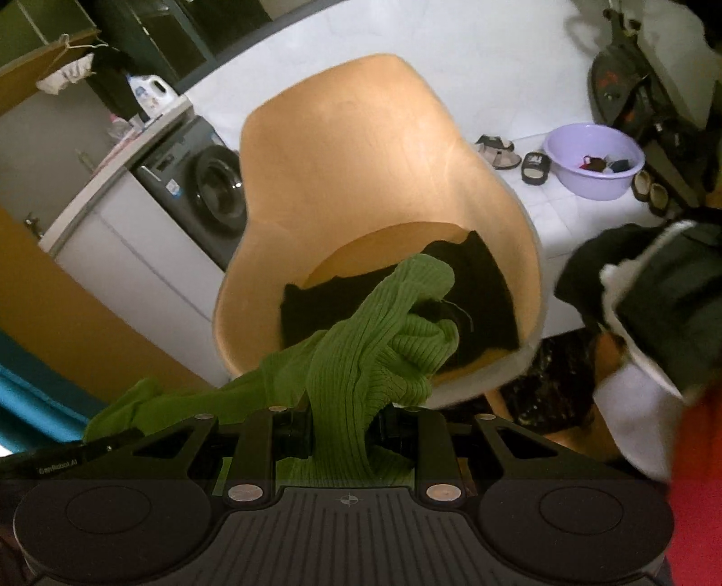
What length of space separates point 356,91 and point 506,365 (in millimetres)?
488

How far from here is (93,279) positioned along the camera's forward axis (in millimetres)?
790

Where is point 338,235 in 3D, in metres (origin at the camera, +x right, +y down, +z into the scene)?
(-0.011, -0.151, 0.645)

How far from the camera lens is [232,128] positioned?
51.68 inches

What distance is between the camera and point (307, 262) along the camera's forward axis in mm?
650

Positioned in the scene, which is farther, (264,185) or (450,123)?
(264,185)

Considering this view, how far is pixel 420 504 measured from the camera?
53 mm

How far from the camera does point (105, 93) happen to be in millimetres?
1073

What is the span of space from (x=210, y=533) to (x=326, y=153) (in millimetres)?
609

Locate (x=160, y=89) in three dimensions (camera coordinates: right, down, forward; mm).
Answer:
(-857, -1048, 1140)

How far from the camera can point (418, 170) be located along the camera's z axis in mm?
546

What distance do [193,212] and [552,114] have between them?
164.9 centimetres

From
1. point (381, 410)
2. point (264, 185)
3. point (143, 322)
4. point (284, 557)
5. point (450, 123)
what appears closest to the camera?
point (284, 557)

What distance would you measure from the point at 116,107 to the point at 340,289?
1.602m

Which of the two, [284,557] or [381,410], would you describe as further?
[381,410]

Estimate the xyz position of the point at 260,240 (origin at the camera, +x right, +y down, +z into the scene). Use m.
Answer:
(-0.152, -0.131, 0.589)

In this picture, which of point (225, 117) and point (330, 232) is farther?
point (225, 117)

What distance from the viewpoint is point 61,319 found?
0.658m

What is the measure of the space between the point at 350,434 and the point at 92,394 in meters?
0.890

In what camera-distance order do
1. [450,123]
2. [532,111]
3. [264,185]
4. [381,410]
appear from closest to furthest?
[381,410], [450,123], [264,185], [532,111]

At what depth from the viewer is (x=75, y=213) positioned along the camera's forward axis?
75.2 centimetres

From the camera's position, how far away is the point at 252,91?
1194mm
